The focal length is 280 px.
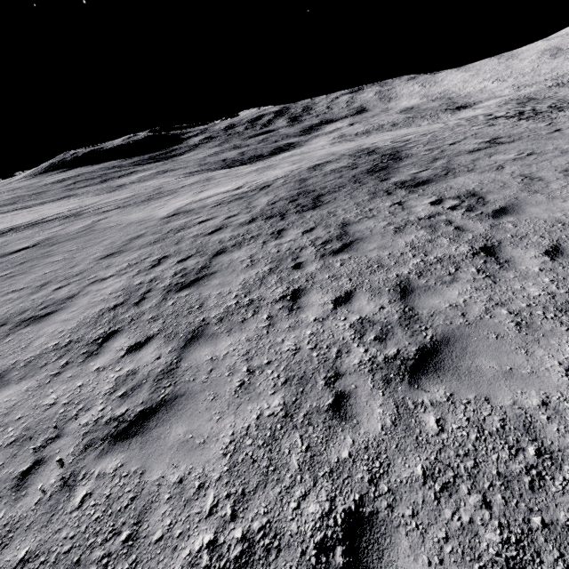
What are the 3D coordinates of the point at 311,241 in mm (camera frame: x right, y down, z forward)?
(793, -1261, 8320)

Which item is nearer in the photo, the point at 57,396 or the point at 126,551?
the point at 126,551

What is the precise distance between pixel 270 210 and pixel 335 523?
36.0 ft

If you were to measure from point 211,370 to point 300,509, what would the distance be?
2418mm

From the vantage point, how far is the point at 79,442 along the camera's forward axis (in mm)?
3934

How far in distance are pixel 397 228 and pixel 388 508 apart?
674cm

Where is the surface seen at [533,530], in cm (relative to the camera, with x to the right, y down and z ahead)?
(203, 200, 231)

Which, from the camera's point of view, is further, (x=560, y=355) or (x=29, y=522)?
(x=560, y=355)

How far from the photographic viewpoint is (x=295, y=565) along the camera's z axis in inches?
95.1

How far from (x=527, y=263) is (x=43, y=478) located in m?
8.27

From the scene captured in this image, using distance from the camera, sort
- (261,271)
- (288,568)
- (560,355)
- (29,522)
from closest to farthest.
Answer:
1. (288,568)
2. (29,522)
3. (560,355)
4. (261,271)

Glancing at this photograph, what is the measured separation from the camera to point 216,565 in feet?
8.27

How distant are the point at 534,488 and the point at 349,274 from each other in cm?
434

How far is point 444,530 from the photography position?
2418 millimetres

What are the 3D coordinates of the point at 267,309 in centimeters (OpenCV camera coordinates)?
(-35, 51, 575)

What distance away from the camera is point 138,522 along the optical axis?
2.94m

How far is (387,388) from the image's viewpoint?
366 cm

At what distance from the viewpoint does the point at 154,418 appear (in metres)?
4.02

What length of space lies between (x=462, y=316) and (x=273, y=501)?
3.75m

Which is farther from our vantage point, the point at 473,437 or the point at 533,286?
the point at 533,286

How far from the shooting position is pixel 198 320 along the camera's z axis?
5.94m

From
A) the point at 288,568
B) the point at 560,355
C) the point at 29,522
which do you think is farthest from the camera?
the point at 560,355

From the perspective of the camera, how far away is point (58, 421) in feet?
14.2
